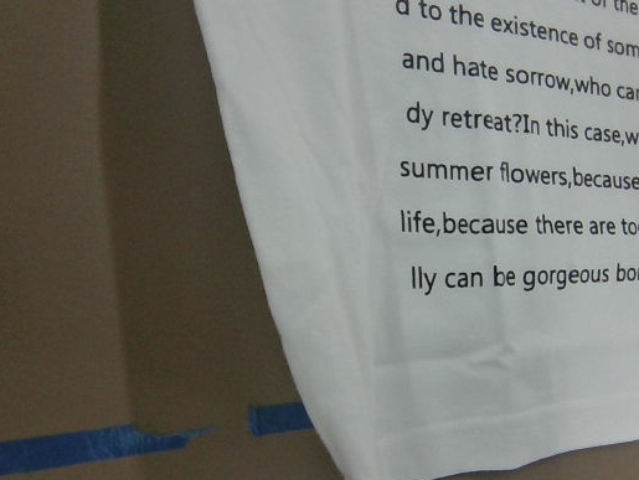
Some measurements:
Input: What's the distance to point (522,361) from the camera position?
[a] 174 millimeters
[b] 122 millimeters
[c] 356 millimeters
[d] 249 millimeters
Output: d
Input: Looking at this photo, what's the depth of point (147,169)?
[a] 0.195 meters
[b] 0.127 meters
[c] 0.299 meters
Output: a
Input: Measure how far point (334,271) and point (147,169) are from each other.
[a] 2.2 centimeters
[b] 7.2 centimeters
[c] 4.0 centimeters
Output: b
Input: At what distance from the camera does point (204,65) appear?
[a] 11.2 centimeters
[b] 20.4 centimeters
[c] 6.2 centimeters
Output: b
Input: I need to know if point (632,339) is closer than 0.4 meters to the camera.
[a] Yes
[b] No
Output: a
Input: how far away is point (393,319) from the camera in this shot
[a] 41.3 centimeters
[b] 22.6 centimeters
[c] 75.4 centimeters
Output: b
